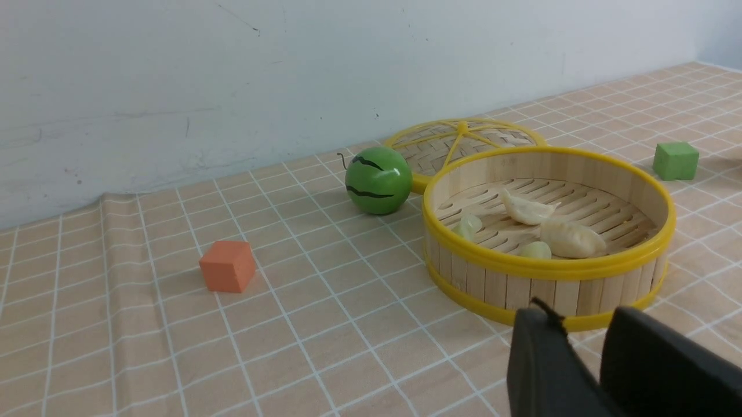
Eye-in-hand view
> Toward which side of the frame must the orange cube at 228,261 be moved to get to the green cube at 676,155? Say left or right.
right
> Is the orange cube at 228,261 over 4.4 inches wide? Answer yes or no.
No
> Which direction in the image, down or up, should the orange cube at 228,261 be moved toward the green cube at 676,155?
up
